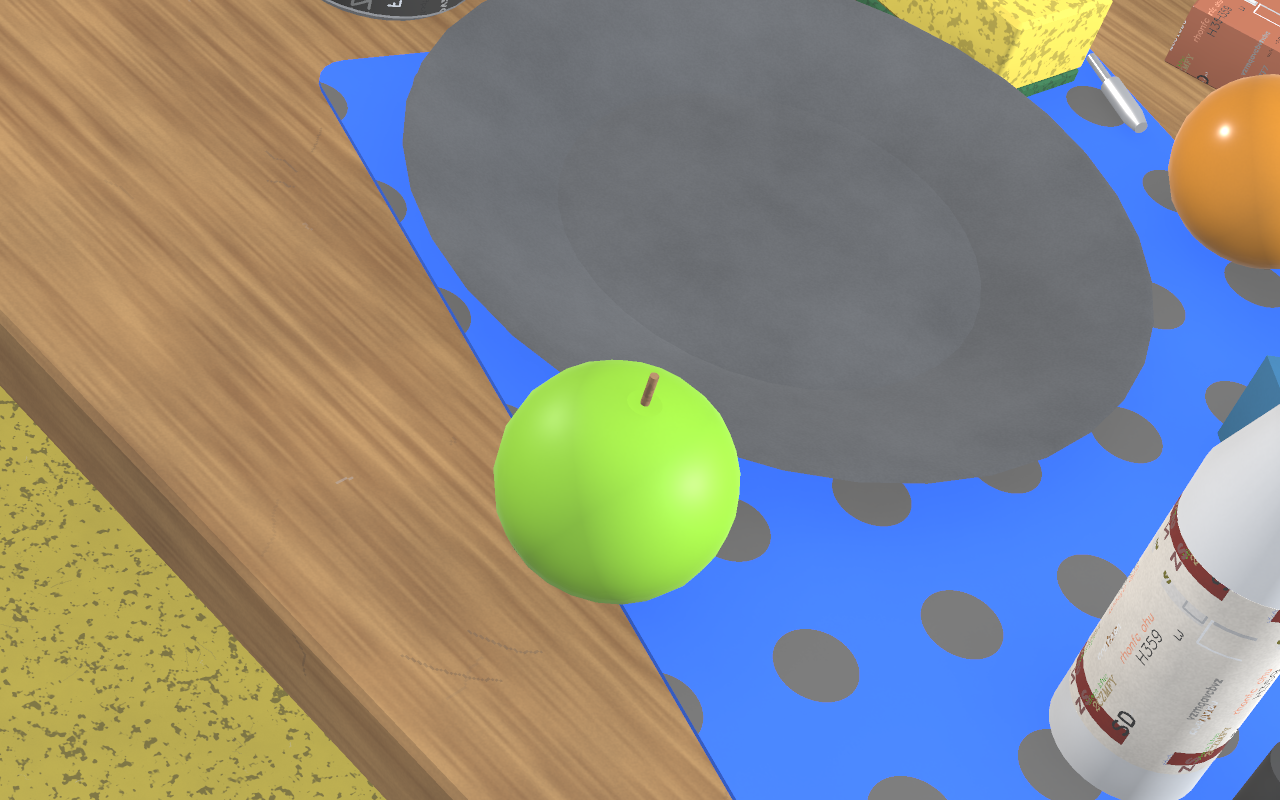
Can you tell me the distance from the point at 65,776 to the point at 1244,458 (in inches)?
41.91

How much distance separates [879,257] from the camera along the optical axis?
0.706 metres

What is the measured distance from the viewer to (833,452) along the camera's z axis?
0.614m

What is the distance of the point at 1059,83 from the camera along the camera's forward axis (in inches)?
32.03

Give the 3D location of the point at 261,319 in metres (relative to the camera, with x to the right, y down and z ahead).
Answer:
(-0.112, -0.024, 0.620)

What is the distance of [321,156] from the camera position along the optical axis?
2.228 feet

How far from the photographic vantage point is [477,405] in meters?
0.618

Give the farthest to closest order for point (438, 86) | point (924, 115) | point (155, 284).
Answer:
point (924, 115) > point (438, 86) > point (155, 284)

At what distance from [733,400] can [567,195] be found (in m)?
0.103

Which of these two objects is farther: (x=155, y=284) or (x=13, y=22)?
(x=13, y=22)

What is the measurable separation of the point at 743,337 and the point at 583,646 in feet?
0.451

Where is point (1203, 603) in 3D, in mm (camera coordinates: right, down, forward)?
(140, 51, 520)

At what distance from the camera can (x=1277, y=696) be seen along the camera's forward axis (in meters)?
0.613

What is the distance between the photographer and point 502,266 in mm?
637

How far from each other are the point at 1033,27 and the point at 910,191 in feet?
0.283

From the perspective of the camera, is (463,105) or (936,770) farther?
(463,105)

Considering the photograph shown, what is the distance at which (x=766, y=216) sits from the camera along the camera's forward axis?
2.316 ft
